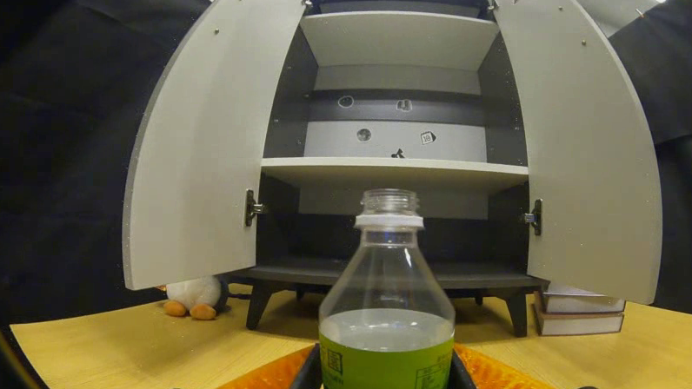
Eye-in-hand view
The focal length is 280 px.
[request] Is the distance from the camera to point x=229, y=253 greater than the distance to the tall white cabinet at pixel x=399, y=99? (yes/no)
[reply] no
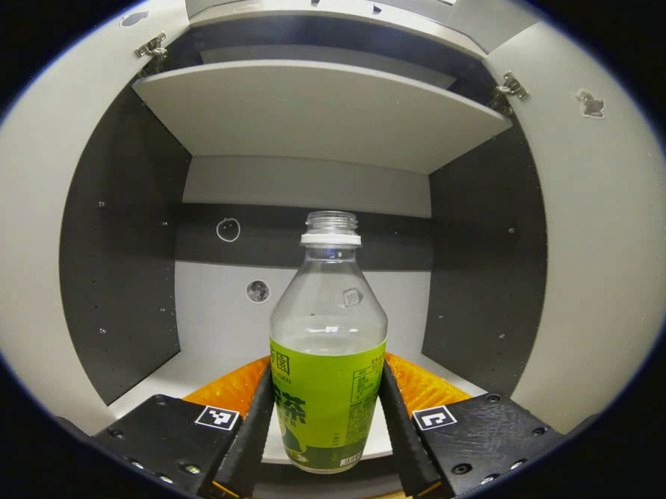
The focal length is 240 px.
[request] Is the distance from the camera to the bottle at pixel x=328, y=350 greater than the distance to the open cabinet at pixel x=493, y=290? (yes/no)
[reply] no
